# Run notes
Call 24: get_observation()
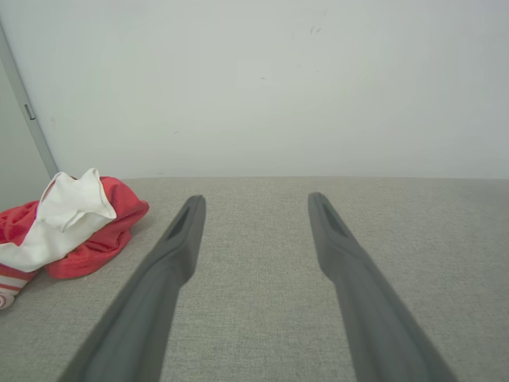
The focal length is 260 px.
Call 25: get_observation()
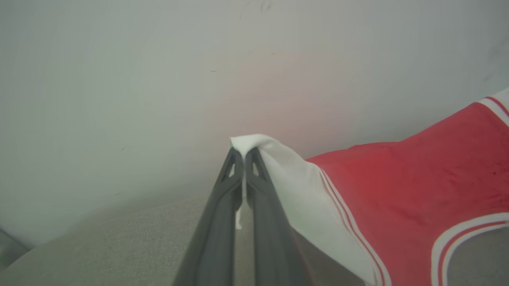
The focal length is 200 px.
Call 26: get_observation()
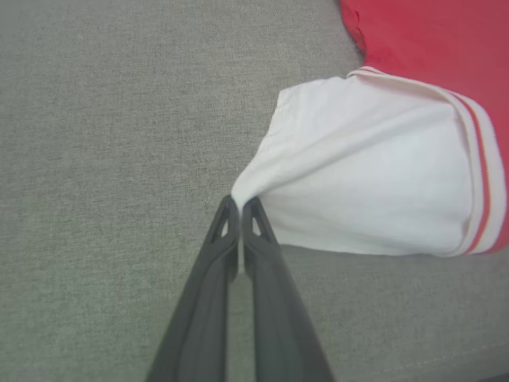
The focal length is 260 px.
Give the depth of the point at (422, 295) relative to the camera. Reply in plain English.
Somewhere near 14 centimetres.
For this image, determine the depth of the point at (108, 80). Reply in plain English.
The depth is 18 centimetres.
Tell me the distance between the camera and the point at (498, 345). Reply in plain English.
Close to 13 centimetres.
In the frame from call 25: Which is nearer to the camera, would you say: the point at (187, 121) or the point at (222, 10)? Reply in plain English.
The point at (222, 10) sits closer.
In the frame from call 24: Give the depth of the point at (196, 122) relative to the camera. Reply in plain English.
I'd estimate 61 centimetres.
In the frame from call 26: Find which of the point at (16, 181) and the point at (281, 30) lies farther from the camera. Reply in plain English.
The farther one is the point at (281, 30).
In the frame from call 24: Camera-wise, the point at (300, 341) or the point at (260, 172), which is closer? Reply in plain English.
It's the point at (300, 341).
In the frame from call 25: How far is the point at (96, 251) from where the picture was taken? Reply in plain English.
The camera is 25 centimetres from the point at (96, 251).
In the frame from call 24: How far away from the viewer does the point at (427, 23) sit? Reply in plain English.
48 centimetres, roughly.
